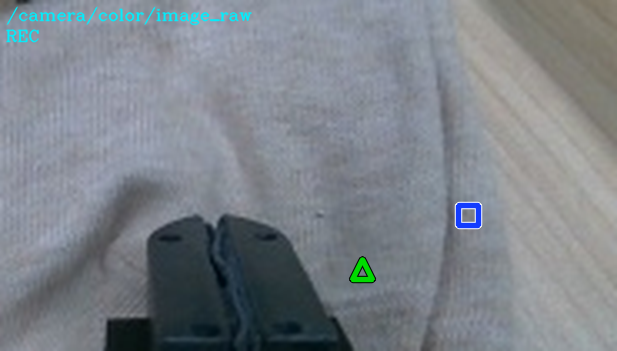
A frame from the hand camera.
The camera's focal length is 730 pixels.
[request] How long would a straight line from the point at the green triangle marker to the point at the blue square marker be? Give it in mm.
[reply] 27
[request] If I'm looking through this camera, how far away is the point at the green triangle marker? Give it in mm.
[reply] 105
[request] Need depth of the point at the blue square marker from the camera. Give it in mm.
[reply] 124
